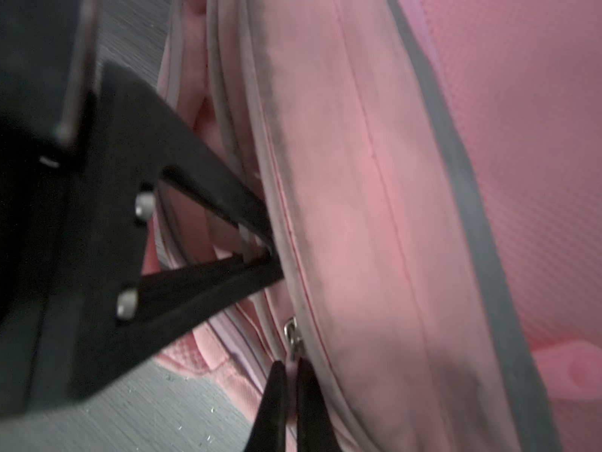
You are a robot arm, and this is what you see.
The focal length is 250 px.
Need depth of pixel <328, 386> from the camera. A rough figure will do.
Depth: 0.08 metres.

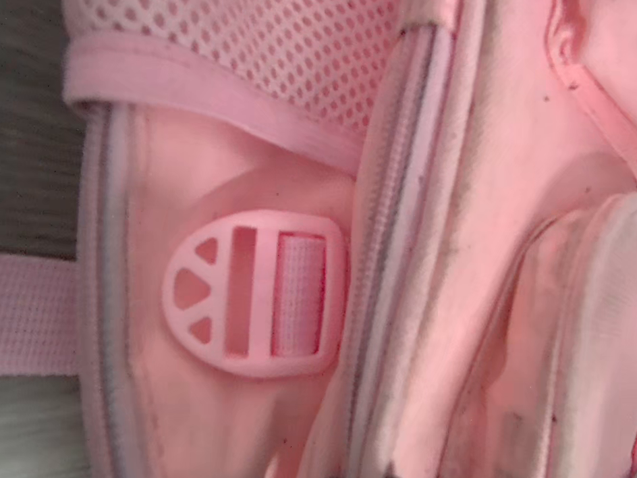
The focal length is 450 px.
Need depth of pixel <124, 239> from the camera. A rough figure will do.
Depth: 0.08 metres.

